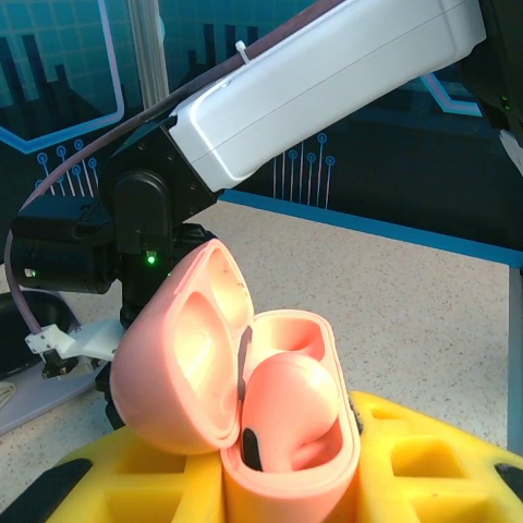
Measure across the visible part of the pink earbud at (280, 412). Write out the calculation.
Actual size ~ 1.5 cm
Opposite edges: (242, 412), (338, 412)
Size in the image = 338 - 242 = 96 px
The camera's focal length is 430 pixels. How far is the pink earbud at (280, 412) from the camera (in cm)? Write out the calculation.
Depth = focal length * actual size / size in the image = 430 * 1.5 / 96 = 6.7 cm
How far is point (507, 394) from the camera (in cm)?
44.6
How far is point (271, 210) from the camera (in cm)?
81.2
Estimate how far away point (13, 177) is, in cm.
62.8
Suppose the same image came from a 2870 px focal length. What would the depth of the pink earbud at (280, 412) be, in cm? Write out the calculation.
Depth = focal length * actual size / size in the image = 2870 * 1.5 / 96 = 44.8 cm
